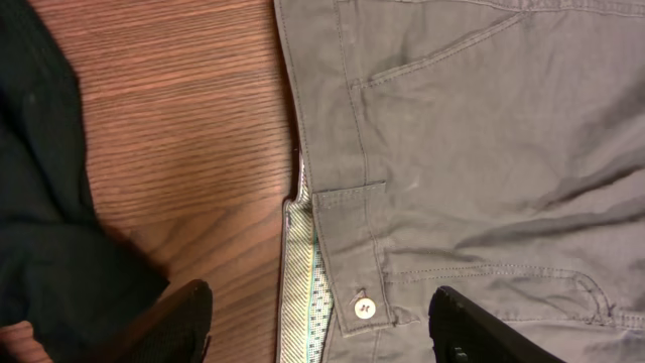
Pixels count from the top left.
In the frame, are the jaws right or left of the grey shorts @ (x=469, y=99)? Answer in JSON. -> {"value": "left"}
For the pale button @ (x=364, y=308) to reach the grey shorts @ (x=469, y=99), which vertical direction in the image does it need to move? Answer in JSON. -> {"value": "up"}
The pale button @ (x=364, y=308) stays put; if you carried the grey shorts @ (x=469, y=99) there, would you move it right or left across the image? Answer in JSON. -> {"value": "left"}
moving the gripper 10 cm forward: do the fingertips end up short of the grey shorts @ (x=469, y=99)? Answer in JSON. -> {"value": true}
